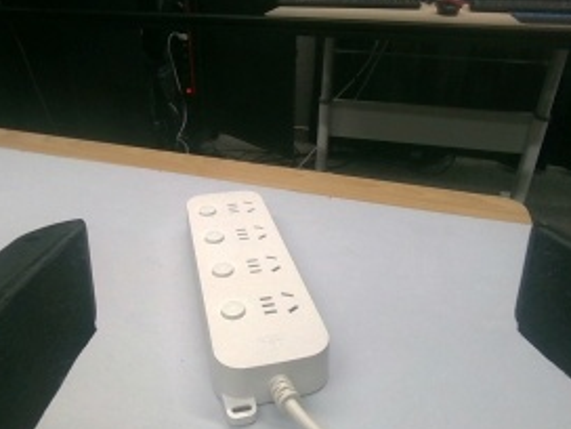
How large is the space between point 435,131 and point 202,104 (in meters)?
1.106

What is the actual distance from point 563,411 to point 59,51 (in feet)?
6.061

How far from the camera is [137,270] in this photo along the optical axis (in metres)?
0.363

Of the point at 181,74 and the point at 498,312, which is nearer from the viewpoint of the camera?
the point at 498,312

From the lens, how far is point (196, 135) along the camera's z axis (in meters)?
2.261

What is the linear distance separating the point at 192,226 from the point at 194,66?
1.926 metres

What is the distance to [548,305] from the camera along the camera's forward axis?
86mm

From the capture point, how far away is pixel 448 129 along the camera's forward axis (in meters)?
1.832

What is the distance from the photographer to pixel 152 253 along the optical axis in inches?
15.17

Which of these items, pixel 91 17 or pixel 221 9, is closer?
pixel 91 17

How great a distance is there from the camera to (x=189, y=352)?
0.291m

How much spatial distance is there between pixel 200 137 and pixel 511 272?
204.1cm

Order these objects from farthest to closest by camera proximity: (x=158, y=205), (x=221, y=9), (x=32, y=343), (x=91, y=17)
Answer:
(x=221, y=9)
(x=91, y=17)
(x=158, y=205)
(x=32, y=343)

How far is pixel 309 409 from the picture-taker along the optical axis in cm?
26.0

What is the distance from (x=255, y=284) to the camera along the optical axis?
30.6cm

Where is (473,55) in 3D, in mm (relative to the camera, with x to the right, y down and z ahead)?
(775, -658, 1930)

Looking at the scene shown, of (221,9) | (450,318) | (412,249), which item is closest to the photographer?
(450,318)

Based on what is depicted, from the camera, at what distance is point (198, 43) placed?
6.968 ft

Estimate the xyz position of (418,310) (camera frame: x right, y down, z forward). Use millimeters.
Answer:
(95, 69, 337)

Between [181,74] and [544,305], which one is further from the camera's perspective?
[181,74]

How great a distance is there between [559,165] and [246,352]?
2386 mm

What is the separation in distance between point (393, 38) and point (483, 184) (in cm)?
117.3

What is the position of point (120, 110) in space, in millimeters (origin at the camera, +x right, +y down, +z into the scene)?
(-651, -410, 1748)
